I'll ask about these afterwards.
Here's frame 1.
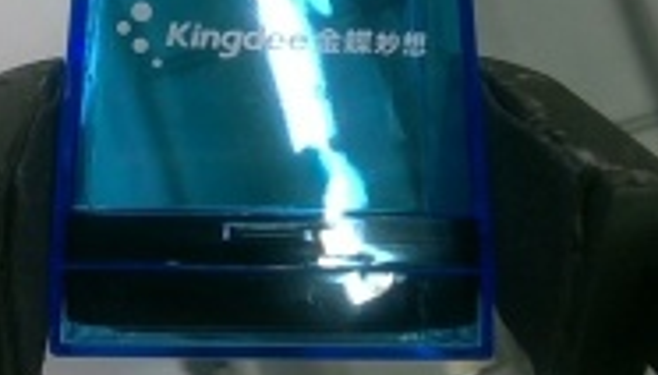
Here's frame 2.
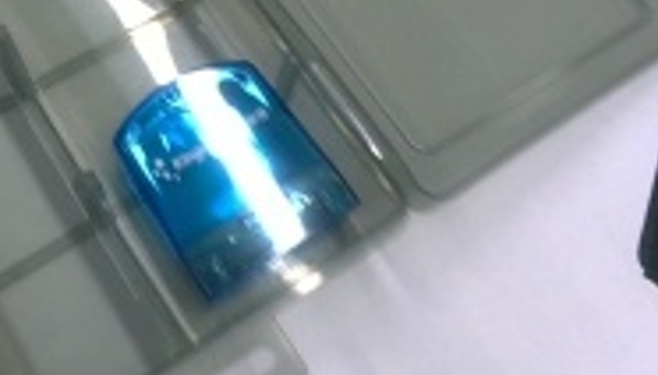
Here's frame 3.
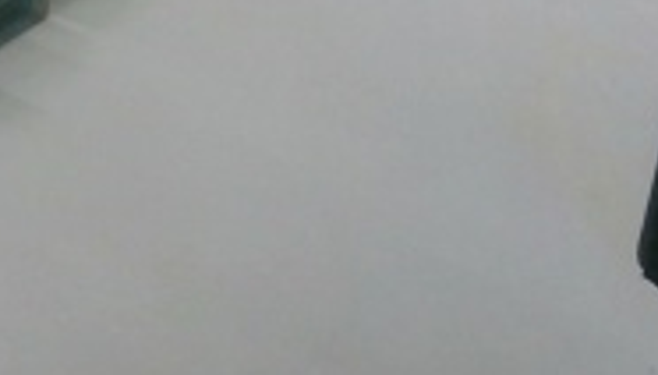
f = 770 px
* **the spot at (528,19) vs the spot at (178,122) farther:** The spot at (528,19)
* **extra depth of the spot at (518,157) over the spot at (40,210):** 2 inches
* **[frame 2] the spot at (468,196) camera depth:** 10 inches
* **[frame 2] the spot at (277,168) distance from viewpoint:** 8 inches
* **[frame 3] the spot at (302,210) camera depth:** 9 inches
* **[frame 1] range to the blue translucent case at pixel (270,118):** 3 inches
